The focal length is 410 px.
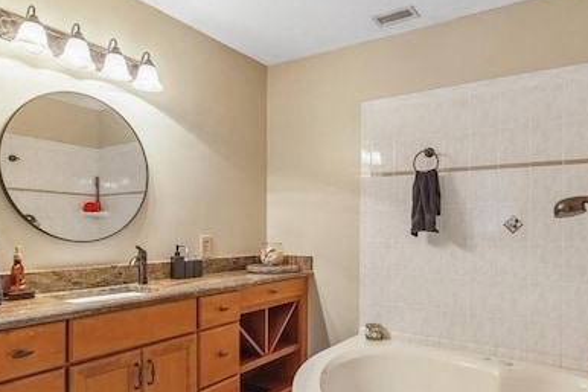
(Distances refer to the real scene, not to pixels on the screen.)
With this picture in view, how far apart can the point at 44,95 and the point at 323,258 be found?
1816mm

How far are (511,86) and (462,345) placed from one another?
142 cm

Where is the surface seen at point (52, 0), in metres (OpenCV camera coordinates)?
(-1.10, -0.88, 1.99)

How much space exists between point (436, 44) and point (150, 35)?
1645mm

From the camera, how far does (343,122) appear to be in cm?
278

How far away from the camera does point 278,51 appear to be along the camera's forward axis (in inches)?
116

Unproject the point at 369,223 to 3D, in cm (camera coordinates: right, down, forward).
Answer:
(48, 19, 258)

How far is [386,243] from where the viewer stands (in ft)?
8.24

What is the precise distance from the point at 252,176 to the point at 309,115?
0.60 metres

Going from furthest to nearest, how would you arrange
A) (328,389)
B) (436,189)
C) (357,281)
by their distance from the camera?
(357,281) → (436,189) → (328,389)

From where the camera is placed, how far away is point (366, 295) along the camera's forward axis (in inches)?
100

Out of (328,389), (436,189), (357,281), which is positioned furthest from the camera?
(357,281)

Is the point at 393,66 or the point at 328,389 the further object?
the point at 393,66

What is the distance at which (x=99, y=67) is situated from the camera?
2119mm

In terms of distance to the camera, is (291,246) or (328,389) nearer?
(328,389)

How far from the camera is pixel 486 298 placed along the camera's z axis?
7.04ft

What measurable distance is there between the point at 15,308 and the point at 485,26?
2.61 meters

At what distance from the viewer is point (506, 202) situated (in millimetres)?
2126

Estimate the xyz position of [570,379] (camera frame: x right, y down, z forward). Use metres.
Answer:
(1.27, 0.84, 1.76)

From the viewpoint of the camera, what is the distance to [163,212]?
7.86ft

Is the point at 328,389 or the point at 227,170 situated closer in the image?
the point at 328,389

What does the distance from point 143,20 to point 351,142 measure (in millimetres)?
1398

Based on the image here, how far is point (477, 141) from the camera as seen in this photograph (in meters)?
2.24
